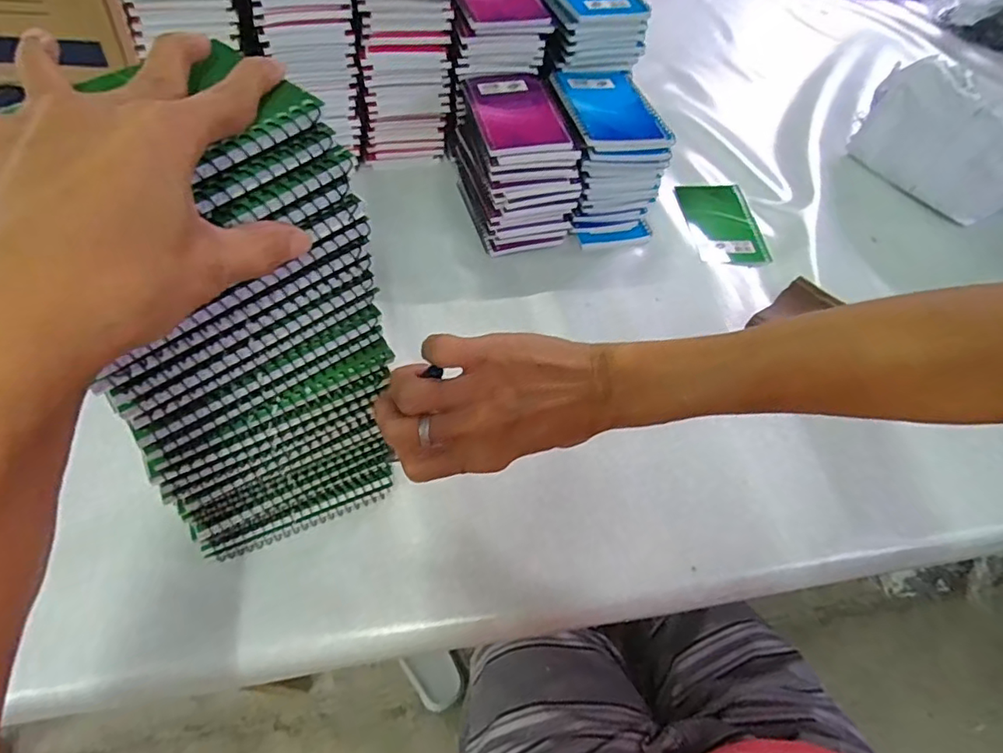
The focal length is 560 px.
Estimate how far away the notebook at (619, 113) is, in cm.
57.9
